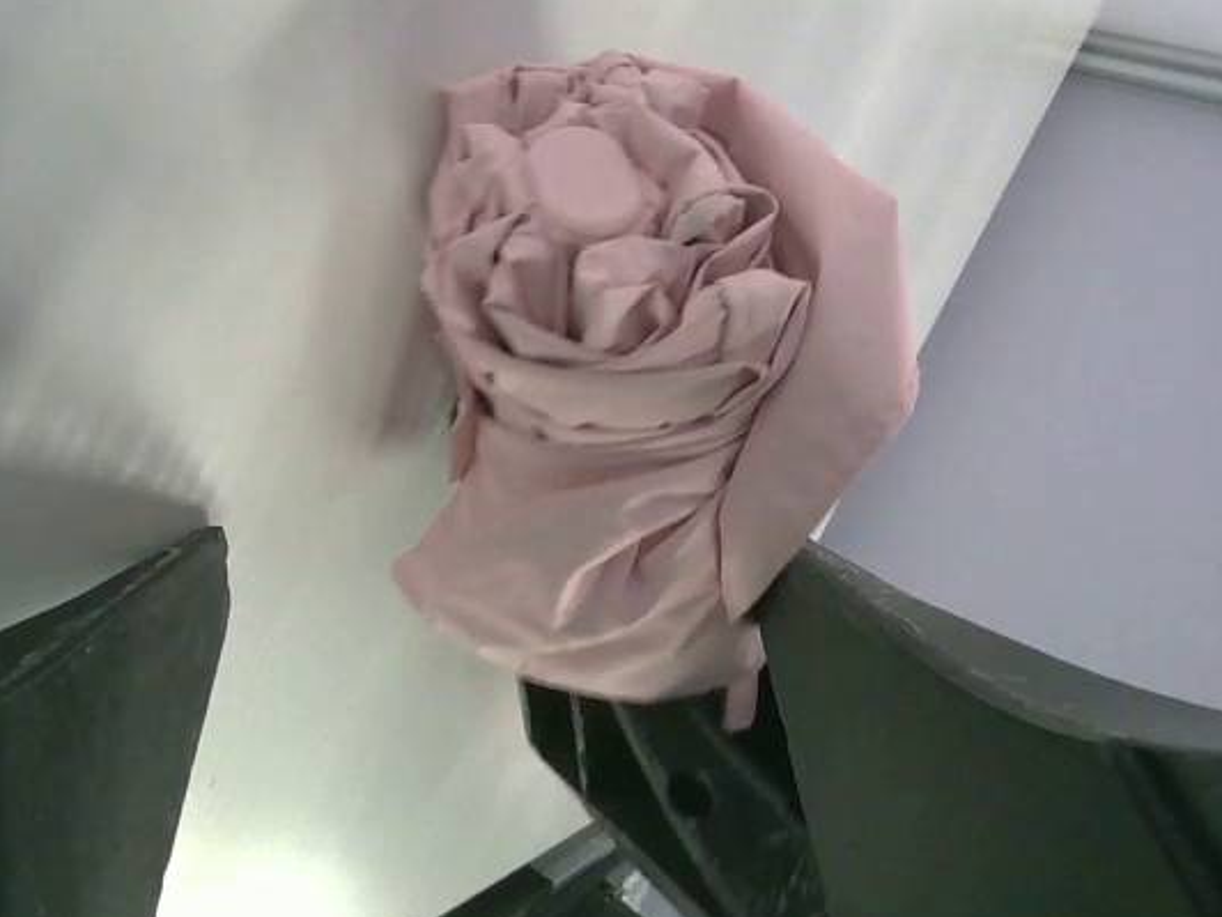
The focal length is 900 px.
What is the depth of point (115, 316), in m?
0.121
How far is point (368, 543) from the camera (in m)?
0.196
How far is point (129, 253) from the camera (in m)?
0.119
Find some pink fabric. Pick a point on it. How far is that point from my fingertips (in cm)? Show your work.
Where the fingertips would meet: pixel (490, 548), depth ≈ 14.9 cm
Pink fabric: pixel (664, 290), depth ≈ 12.2 cm
Forward = object depth − fingertip depth = 12.2 − 14.9 = -2.7 cm
Right of the fingertips ≈ 2.4 cm
Down from the fingertips ≈ -3.8 cm
Straight-line distance = √(forward² + right² + down²) = √((-2.7)² + 2.4² + (-3.8)²) = 5.2 cm
